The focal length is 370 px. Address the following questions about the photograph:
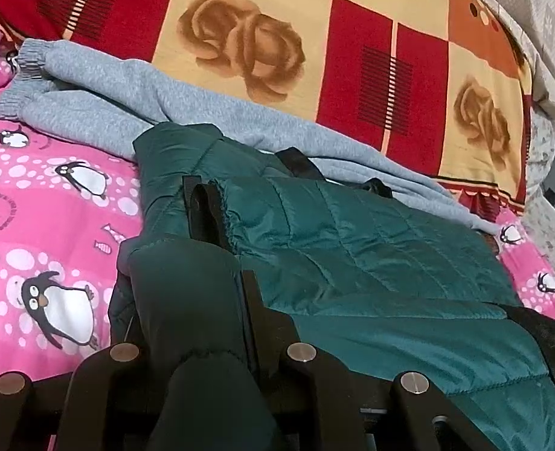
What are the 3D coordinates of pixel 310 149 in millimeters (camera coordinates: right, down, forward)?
(49, -110, 535)

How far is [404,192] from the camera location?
0.613 m

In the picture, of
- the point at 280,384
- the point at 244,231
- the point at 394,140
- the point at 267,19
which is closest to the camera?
the point at 280,384

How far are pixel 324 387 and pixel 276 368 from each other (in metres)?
0.013

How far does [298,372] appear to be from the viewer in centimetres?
7.8

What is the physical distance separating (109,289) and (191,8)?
461mm

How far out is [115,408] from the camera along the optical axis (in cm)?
6.4

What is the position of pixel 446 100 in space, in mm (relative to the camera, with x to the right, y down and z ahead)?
(340, -231, 648)

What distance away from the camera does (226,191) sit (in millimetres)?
234

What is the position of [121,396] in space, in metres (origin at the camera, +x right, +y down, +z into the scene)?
(-0.031, 0.037, 0.068)

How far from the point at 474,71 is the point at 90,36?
28.63 inches

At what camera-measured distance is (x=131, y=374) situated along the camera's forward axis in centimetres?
7.3

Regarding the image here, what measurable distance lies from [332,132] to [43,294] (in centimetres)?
47.6

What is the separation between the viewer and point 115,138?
1.185ft

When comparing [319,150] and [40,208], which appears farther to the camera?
[319,150]

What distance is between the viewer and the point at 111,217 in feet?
0.902

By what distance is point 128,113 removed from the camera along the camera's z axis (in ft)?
1.388

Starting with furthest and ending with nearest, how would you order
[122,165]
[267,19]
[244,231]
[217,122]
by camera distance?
[267,19]
[217,122]
[122,165]
[244,231]

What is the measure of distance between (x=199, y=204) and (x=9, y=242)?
132mm

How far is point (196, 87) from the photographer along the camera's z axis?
0.486m

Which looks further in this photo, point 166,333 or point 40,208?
point 40,208

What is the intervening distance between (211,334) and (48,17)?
0.537m

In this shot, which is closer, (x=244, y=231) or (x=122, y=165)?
(x=244, y=231)
